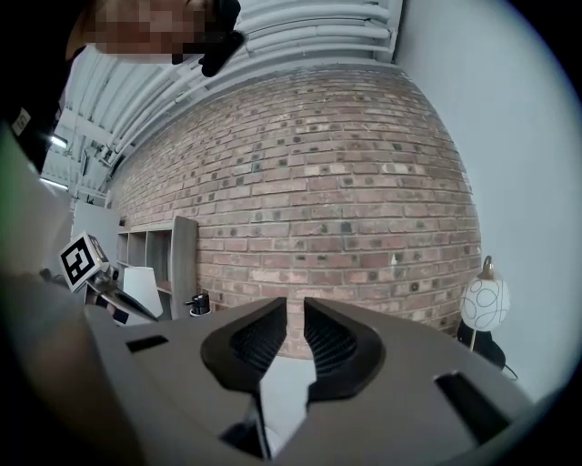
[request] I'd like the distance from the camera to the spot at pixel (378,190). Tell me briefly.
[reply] Relative to the camera, the spot at pixel (378,190) sits at a depth of 47.2 centimeters.
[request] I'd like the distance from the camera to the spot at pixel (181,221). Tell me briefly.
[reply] Relative to the camera, the spot at pixel (181,221) sits at a depth of 50.6 centimeters.
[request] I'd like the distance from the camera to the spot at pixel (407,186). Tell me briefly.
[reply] Relative to the camera, the spot at pixel (407,186) sits at a depth of 45.1 centimeters.
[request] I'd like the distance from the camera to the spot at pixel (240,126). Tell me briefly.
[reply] Relative to the camera, the spot at pixel (240,126) sits at a depth of 64.7 centimeters.
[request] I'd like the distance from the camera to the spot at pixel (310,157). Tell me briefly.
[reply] Relative to the camera, the spot at pixel (310,157) sits at a depth of 54.1 centimeters.
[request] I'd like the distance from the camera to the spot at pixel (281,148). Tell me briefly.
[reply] Relative to the camera, the spot at pixel (281,148) sits at a depth of 57.2 centimeters.
